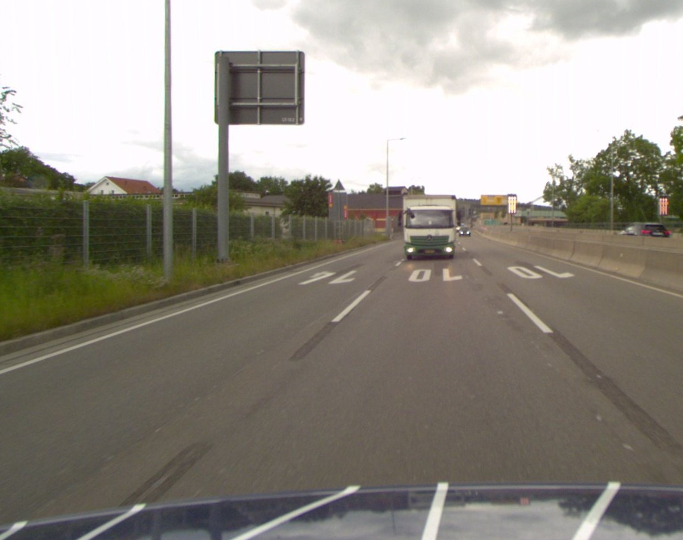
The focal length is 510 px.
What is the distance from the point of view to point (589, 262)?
16107 mm

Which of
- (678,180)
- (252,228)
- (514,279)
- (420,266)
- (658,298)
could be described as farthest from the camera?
(678,180)

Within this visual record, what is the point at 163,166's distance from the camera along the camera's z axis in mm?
12777

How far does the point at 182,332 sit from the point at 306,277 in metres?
8.64

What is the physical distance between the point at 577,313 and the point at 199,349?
6.09 m

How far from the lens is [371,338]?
307 inches

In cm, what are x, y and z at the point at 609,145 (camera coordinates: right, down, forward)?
(3126, -1432, 5300)

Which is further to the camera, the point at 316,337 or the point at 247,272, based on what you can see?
the point at 247,272

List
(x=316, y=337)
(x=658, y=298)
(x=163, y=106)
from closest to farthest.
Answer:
(x=316, y=337), (x=658, y=298), (x=163, y=106)

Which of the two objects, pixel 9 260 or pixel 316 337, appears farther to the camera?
pixel 9 260

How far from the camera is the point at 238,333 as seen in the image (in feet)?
28.9

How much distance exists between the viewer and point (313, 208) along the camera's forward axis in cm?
5878

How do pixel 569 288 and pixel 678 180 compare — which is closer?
pixel 569 288

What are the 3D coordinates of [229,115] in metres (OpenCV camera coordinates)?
(-3.53, -5.20, 17.71)

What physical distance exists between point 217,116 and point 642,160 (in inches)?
2174

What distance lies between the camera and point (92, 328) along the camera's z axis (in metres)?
9.29

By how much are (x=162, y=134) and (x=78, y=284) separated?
4.16 m

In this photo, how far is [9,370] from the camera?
24.3 feet

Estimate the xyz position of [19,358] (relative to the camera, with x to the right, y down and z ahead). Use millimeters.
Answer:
(-4126, 1125, 7906)

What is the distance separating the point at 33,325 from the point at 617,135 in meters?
61.2

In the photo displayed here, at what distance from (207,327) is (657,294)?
8962mm

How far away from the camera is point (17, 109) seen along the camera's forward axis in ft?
116

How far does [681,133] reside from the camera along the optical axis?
3203 cm
